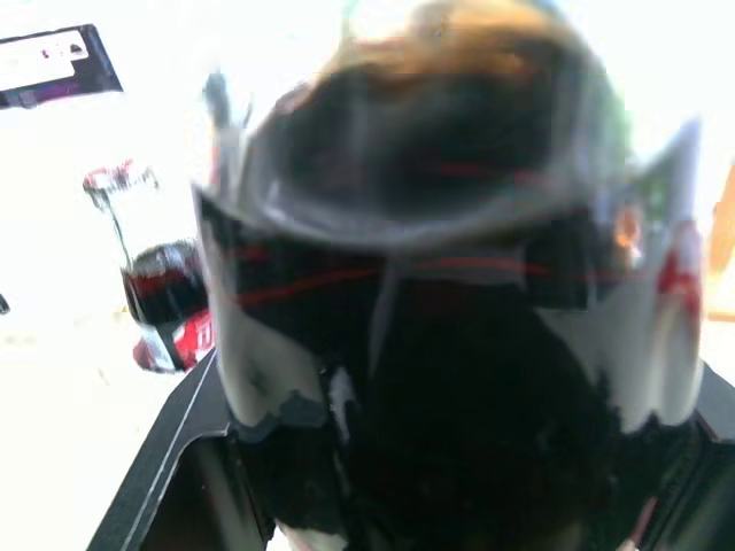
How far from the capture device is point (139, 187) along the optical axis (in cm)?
18.8

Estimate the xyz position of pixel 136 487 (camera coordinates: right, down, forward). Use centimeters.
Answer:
(-2.9, 2.7, 5.7)

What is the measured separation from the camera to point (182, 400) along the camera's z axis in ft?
0.221

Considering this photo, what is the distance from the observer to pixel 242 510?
0.067 m

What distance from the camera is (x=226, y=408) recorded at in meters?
0.065

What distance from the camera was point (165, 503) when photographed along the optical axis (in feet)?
0.184

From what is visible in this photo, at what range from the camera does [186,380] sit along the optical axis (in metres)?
0.071

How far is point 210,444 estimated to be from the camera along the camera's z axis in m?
0.061

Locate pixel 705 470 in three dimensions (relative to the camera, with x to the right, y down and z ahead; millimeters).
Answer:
(44, 25, 58)

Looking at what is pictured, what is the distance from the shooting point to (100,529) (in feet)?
0.181

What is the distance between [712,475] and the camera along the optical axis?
0.058 meters
